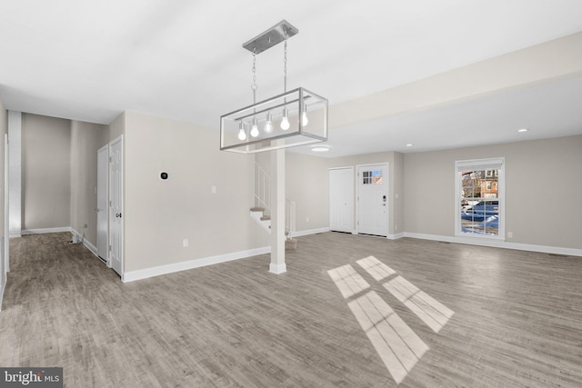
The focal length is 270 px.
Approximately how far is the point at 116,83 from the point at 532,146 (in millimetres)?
7926

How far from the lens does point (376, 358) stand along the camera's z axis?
2.15 metres

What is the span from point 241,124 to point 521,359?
9.71 ft

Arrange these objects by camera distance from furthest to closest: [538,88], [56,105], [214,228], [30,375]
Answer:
[214,228] > [56,105] > [538,88] > [30,375]

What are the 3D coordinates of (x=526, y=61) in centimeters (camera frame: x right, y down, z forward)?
(198, -112, 230)

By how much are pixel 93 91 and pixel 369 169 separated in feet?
22.7

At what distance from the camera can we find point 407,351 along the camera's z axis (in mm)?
2246

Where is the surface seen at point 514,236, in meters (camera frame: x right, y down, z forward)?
(5.17, 0.99, 6.31)

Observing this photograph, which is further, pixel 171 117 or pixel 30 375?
pixel 171 117

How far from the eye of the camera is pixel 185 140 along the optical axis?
4.61 meters

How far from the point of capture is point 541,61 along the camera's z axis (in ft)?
7.31

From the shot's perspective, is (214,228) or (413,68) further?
(214,228)

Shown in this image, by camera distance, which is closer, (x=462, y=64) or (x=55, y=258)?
(x=462, y=64)

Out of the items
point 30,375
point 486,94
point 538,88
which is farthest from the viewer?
point 538,88

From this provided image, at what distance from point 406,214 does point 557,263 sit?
344 centimetres

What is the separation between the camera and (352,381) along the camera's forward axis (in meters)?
1.89

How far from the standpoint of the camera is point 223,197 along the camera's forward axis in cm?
509

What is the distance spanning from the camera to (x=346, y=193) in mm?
8727

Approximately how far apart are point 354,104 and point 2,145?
14.7 feet

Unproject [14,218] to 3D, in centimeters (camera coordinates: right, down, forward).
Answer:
(-796, 71, 784)

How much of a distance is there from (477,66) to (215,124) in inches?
151

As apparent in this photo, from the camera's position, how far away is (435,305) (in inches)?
124

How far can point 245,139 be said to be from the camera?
2.55 meters
